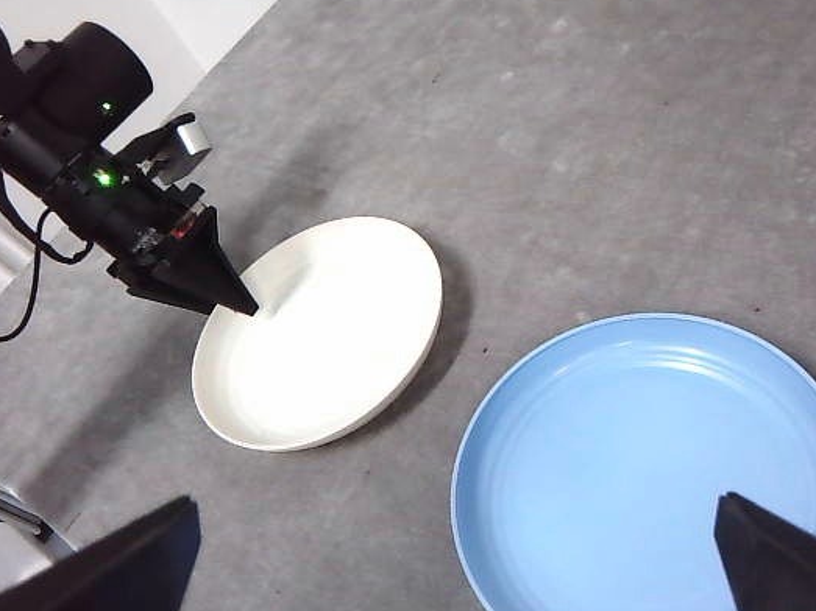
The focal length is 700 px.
The distance from the fingertips to the blue plate at (603, 452) is 27.7 cm.
Along where the gripper points, the separation between its tips and the white plate at (294, 374) is 36.4 cm.
In this image, the white plate at (294, 374) sits on the gripper's left.
